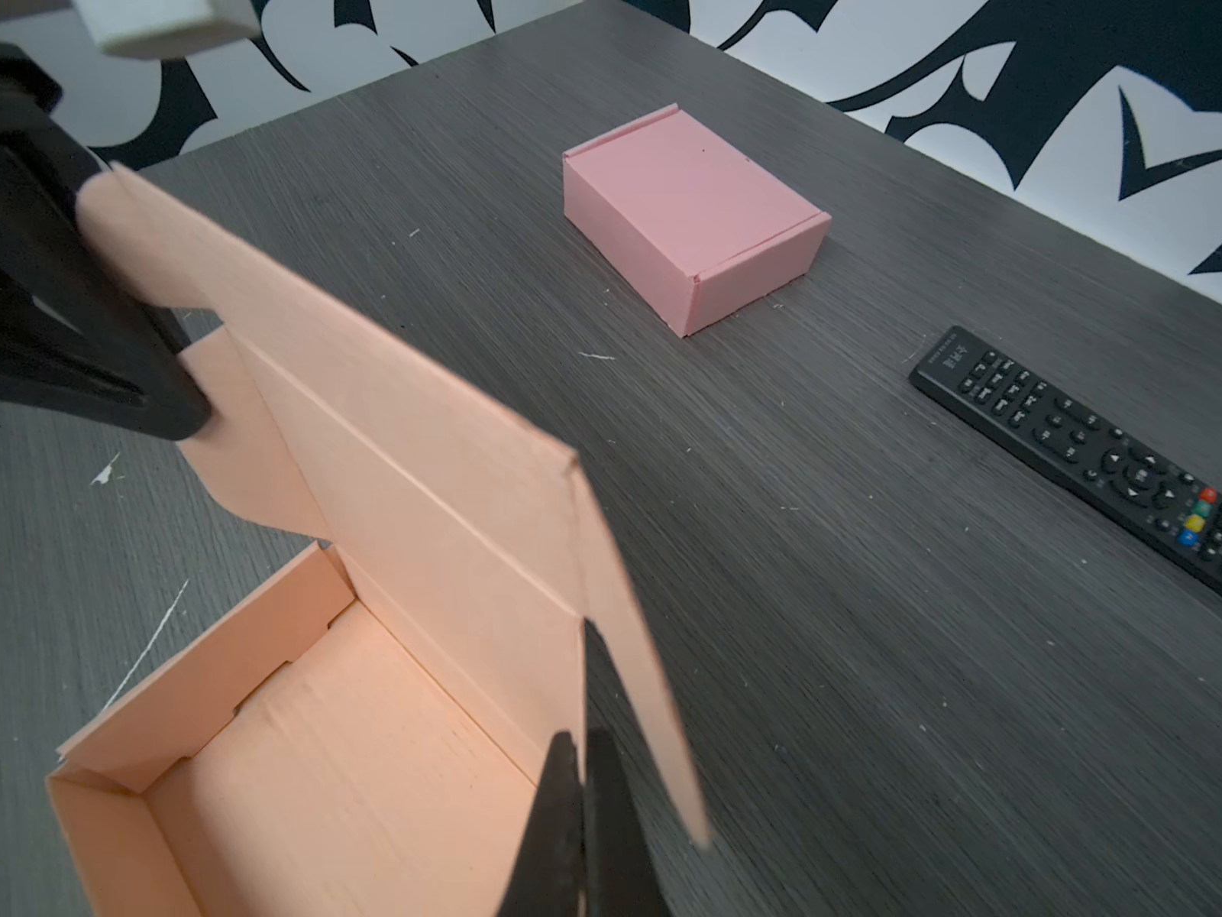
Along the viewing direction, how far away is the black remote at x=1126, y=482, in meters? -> Roughly 0.243 m from the viewpoint.
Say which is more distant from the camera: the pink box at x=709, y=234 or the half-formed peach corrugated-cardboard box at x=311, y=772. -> I'd go with the pink box.
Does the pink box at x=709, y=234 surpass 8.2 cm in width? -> yes
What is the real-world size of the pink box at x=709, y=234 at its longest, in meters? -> My estimate is 0.161 m.
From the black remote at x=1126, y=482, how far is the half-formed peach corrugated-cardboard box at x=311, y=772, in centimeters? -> Estimated: 38.7 cm.
